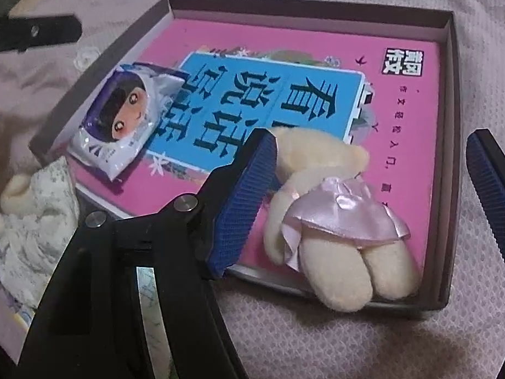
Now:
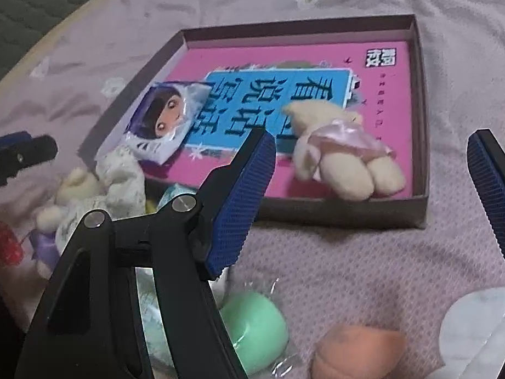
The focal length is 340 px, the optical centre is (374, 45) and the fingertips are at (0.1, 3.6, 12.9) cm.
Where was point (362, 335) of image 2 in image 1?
out of view
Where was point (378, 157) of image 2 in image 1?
[384, 245]
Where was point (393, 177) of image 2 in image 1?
[402, 276]
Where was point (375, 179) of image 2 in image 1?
[375, 279]
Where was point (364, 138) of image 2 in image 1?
[368, 214]
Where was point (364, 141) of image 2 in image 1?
[367, 222]
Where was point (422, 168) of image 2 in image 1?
[443, 260]
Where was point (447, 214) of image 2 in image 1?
[462, 305]
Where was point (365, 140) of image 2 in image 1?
[369, 218]
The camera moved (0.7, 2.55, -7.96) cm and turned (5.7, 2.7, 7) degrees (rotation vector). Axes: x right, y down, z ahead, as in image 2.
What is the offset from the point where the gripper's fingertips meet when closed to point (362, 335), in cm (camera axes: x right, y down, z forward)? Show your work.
Match in image 1: out of view, so can't triangulate
Estimated depth ≈ 11.6 cm
Right of the camera ≈ -0.6 cm
Down from the camera ≈ 13.6 cm
Offset = (right, down, depth) − fingertips = (-0.6, 13.6, 11.6) − (0.1, 3.6, 12.9) = (-0.7, 10.0, -1.3) cm
Would the fingertips close on that exact spot? no
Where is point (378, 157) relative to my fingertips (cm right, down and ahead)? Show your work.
Match in image 1: (384, 245)
Lens distortion: too large to triangulate
Estimated depth ≈ 19.1 cm
Right of the camera ≈ 0.3 cm
Down from the camera ≈ 6.5 cm
Offset = (right, down, depth) − fingertips = (0.3, 6.5, 19.1) − (0.1, 3.6, 12.9) = (0.2, 2.9, 6.2) cm
Would the fingertips close on that exact spot? no
